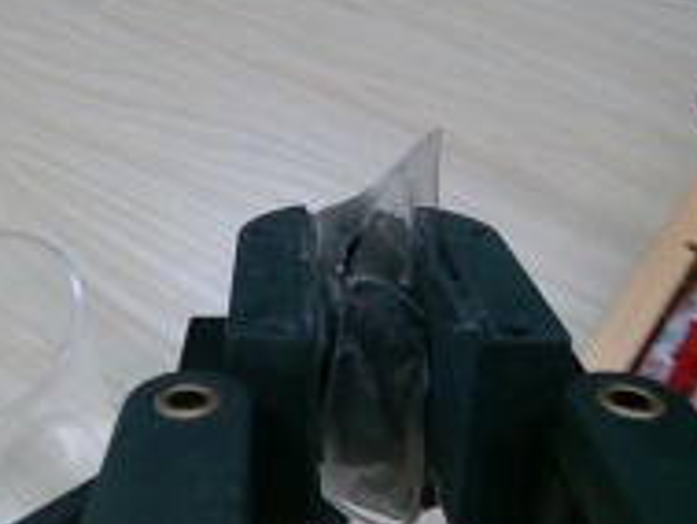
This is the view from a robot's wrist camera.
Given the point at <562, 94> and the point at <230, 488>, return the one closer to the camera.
the point at <230, 488>
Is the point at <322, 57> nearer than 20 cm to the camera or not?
no
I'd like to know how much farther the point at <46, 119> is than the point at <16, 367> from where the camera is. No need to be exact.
about 15 cm
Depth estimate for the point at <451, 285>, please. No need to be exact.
about 9 cm
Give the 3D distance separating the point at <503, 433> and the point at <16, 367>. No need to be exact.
about 22 cm
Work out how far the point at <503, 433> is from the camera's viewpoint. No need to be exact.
about 8 cm
